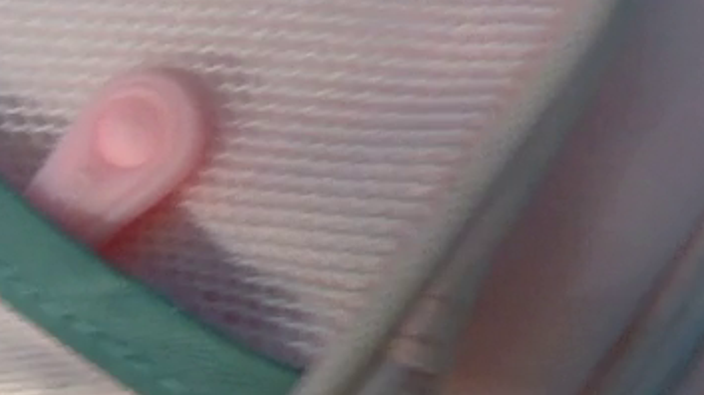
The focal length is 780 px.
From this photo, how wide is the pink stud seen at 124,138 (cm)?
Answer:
Roughly 1.4 cm.
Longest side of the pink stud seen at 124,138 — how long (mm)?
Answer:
Roughly 20 mm.
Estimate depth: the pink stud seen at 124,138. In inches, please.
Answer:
Roughly 3.2 in.
